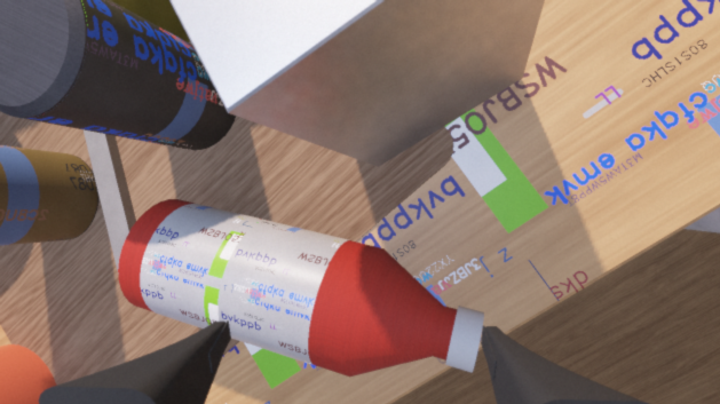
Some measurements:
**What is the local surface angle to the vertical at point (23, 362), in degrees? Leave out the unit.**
0

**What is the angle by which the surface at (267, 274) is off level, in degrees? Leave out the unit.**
24

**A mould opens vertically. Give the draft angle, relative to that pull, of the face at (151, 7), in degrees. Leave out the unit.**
0

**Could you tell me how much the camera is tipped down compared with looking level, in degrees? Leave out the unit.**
74

